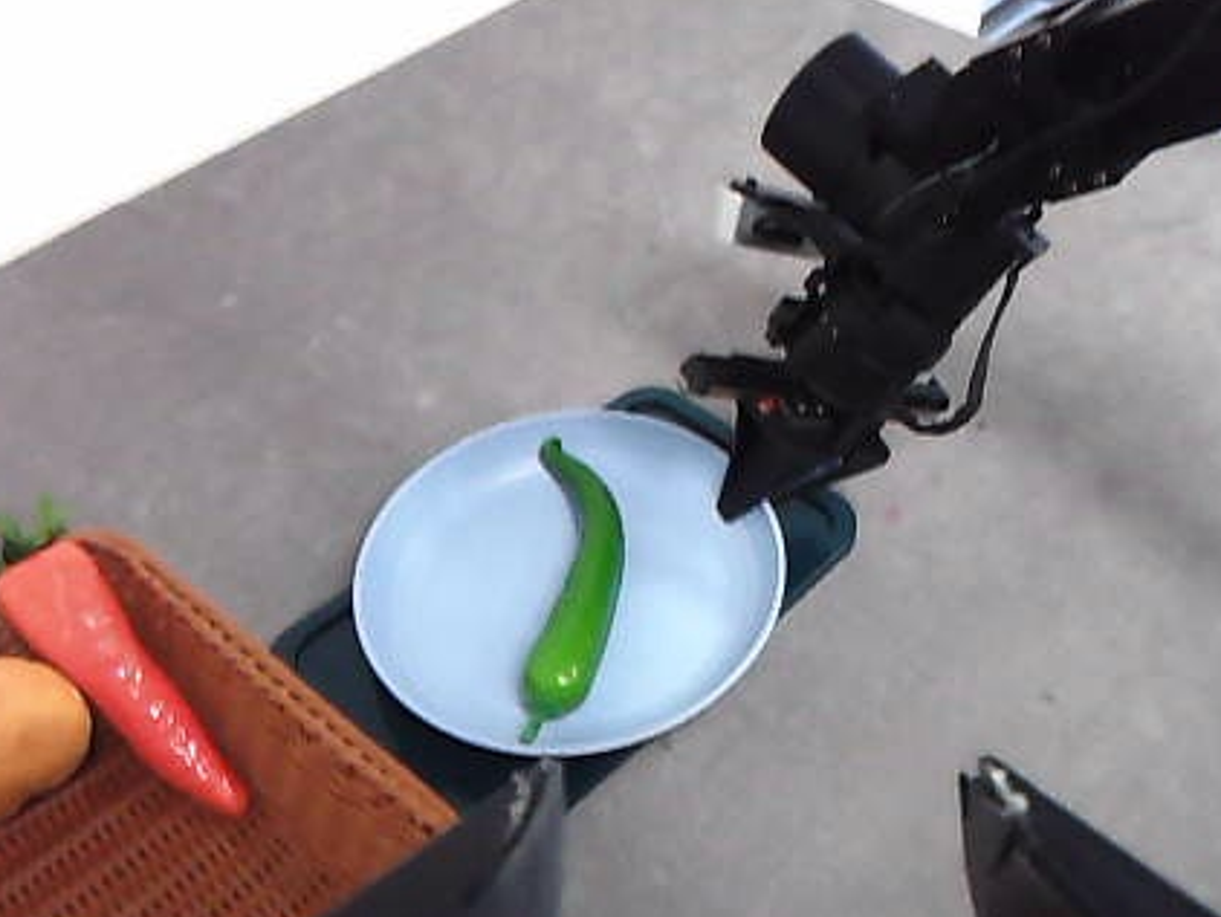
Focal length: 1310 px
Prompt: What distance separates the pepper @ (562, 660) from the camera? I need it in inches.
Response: 23.6 in

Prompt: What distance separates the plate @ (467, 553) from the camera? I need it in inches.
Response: 26.1 in

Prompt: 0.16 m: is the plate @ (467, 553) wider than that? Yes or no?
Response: yes

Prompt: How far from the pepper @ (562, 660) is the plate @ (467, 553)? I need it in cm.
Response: 9.8 cm

